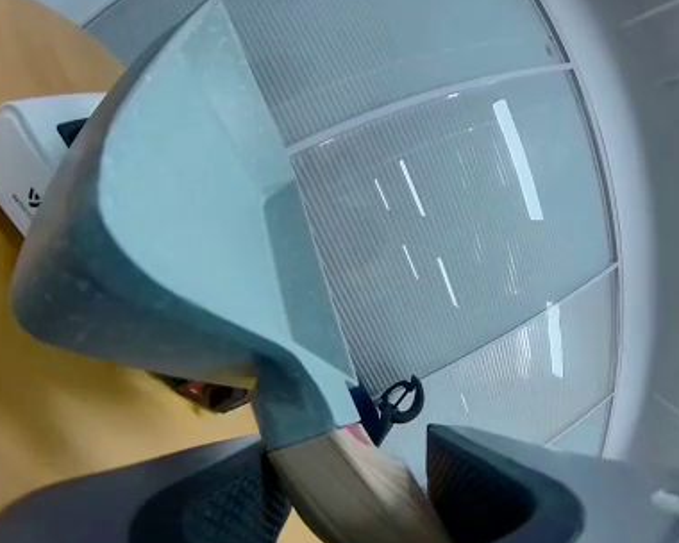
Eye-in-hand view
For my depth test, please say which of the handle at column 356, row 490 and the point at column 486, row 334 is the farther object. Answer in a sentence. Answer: The more distant is the point at column 486, row 334.
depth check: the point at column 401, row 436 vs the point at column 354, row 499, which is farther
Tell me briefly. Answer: The point at column 401, row 436, I'd say.
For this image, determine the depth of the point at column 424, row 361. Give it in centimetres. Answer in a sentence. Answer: It's 109.2 centimeters away.
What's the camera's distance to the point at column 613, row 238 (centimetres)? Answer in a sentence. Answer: It's roughly 103.0 centimeters from the lens.
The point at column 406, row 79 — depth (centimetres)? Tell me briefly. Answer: Depth: 89.3 centimeters.
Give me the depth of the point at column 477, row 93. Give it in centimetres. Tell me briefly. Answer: 90.8 centimeters from the camera.
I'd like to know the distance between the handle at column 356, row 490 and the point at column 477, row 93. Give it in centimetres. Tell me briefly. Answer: Somewhere around 127.1 centimeters.
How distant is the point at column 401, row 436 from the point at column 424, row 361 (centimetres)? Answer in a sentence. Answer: I get 44.3 centimeters.
